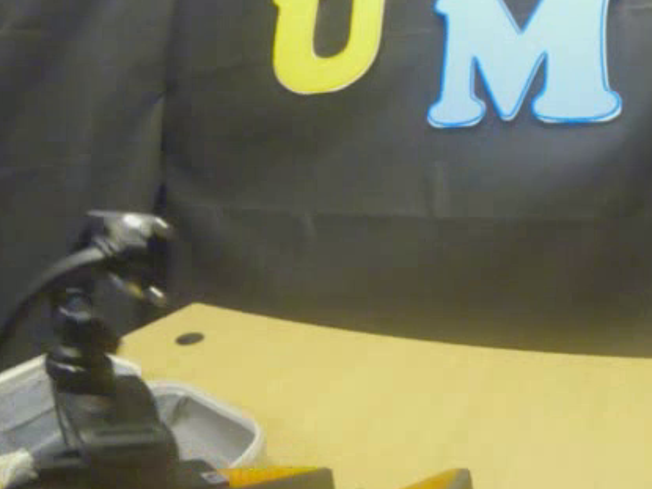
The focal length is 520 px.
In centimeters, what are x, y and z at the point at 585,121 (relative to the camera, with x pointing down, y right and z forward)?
(-21.1, 36.5, 63.6)

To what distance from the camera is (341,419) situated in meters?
0.557

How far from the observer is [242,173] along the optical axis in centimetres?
109.0

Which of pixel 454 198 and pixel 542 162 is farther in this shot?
pixel 454 198

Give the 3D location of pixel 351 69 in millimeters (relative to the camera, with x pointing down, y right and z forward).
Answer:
(-357, 20, 890)

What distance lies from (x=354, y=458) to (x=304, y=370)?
21.8 centimetres

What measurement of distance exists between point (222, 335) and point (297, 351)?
0.564ft

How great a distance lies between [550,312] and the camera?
0.717 metres

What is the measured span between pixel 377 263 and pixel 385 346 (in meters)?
0.222

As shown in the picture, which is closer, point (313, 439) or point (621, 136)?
point (313, 439)

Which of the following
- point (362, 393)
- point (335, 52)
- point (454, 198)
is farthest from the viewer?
point (335, 52)

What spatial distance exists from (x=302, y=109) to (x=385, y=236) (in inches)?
13.24

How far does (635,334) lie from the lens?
640 millimetres

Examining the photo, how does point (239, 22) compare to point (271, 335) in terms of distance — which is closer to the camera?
point (271, 335)

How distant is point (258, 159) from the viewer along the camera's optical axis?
3.463ft

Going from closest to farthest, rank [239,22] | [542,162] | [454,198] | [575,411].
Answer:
[575,411] → [542,162] → [454,198] → [239,22]

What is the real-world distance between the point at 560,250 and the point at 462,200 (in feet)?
0.603

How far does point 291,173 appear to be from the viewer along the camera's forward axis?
3.283 ft

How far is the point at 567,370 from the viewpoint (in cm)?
55.4

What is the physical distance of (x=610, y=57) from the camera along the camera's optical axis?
0.596 m

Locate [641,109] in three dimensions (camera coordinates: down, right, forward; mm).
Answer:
(-229, 429, 579)

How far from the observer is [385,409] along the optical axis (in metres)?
0.559

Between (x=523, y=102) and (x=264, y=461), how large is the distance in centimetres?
65.7
